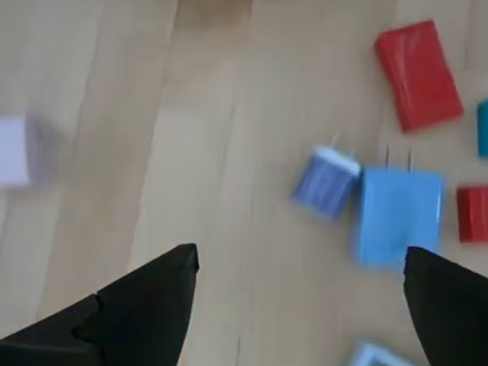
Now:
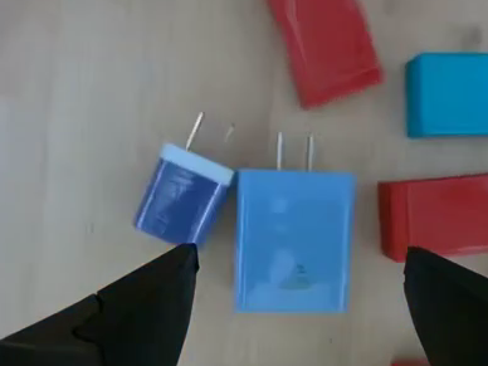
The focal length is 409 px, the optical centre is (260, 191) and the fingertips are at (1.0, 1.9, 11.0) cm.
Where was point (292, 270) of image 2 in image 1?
[399, 239]
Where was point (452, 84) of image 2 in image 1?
out of view
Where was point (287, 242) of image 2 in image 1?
[397, 219]
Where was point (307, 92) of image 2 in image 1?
[408, 121]
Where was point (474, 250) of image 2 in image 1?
out of view
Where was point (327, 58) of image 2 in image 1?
[424, 98]
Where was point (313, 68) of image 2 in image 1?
[415, 104]
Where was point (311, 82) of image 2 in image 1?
[413, 112]
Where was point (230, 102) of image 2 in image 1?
[353, 124]
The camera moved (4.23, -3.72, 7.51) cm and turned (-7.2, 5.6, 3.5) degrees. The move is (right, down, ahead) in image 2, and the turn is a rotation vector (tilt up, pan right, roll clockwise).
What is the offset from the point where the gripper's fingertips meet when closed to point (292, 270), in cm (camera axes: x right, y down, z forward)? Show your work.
Match in image 1: (399, 239)
Lens distortion: small
With the camera's turn undone = (399, 239) rotated by (7.2, -5.6, -3.5) degrees = (356, 180)
Shift in y = 180 − 270 = -90 px
Pixels from centre = 180 − 191 = -11 px
Depth = (focal length × move down − pixels from centre × move ahead) ÷ shift = (409 × (-3.72) − (-11) × 7.51) ÷ (-90) = (-1521.48 − (-82.61)) ÷ (-90) = -1438.87 ÷ (-90) = 16.0 cm
Right of the camera = (x − centre x) × depth ÷ focal length = (292 − 260) × 16.0 ÷ 409 = 1.3 cm
Down from the camera = (y − centre y) × depth ÷ focal length = (270 − 191) × 16.0 ÷ 409 = 3.1 cm
Offset = (right, down, depth) − fingertips = (1.3, 3.1, 16.0) − (1.0, 1.9, 11.0) = (0.3, 1.2, 5.0) cm
Between the fingers? no
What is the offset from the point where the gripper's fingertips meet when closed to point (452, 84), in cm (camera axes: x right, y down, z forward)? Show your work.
Match in image 1: out of view, so can't triangulate
Depth ≈ 17.2 cm
Right of the camera = (x − centre x) × depth ÷ focal length = (452 − 260) × 17.2 ÷ 409 = 8.1 cm
Down from the camera = (y − centre y) × depth ÷ focal length = (84 − 191) × 17.2 ÷ 409 = -4.5 cm
Offset = (right, down, depth) − fingertips = (8.1, -4.5, 17.2) − (1.0, 1.9, 11.0) = (7.1, -6.4, 6.2) cm
Between the fingers? no
